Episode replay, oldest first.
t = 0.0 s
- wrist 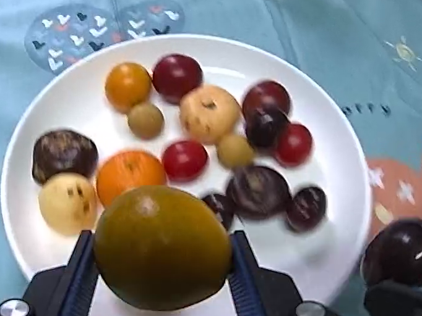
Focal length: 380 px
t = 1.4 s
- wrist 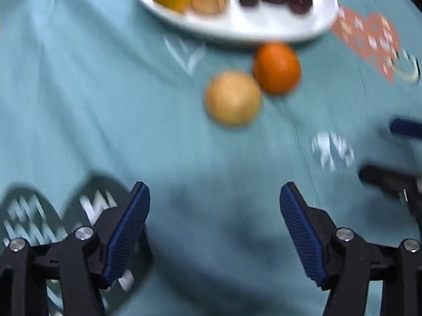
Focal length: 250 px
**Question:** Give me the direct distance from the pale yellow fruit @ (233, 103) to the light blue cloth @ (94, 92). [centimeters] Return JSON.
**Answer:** {"value_cm": 12.1}

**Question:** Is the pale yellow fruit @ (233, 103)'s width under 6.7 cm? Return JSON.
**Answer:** {"value": true}

